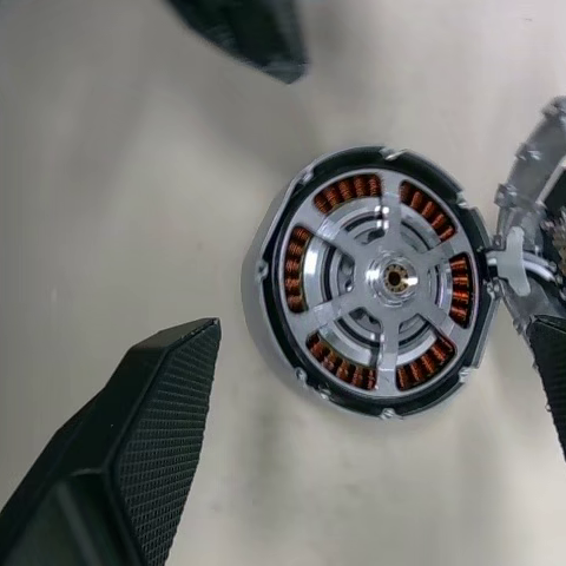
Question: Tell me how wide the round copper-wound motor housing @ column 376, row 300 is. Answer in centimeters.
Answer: 9.6 centimeters

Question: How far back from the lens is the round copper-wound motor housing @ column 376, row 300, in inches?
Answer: 6.5 inches

